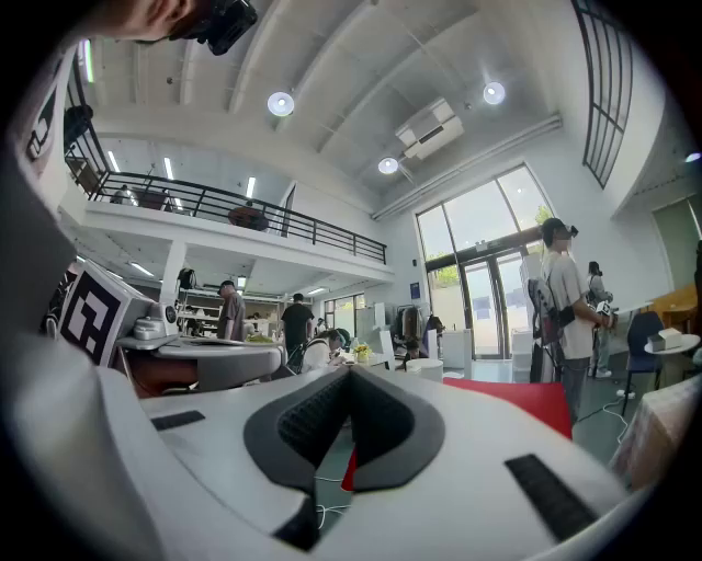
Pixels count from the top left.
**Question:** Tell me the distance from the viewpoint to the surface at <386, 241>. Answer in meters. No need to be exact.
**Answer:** The surface at <386, 241> sits about 5.15 m away.

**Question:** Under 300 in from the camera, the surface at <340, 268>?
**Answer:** yes

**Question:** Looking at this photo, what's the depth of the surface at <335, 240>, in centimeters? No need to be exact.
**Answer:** 403 cm.

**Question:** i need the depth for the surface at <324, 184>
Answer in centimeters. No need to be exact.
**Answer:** 407 cm from the camera.

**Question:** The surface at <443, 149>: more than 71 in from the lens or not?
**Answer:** yes

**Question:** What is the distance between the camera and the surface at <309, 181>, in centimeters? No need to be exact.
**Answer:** Looks like 386 cm.

